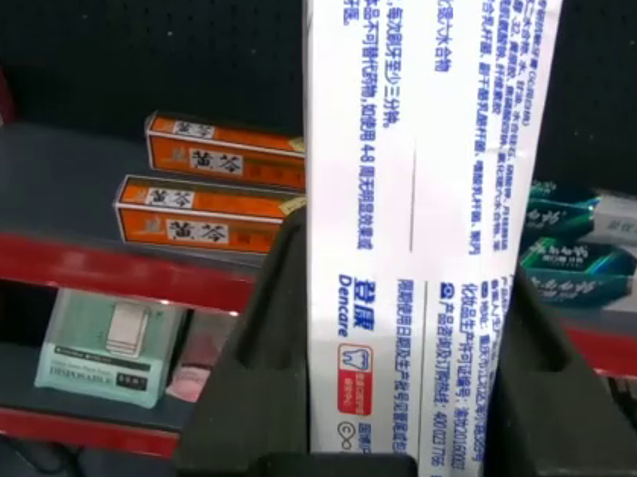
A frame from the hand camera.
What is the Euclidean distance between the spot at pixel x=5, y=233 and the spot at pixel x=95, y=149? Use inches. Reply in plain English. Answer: 4.9 in
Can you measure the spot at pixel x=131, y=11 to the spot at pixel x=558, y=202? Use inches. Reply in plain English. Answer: 17.0 in
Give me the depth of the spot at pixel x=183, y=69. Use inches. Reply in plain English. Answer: The camera is 19.3 in from the spot at pixel x=183, y=69.
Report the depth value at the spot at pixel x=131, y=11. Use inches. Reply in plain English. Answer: 17.9 in or so.
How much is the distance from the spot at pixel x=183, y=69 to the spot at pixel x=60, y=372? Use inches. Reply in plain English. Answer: The distance is about 19.8 in.
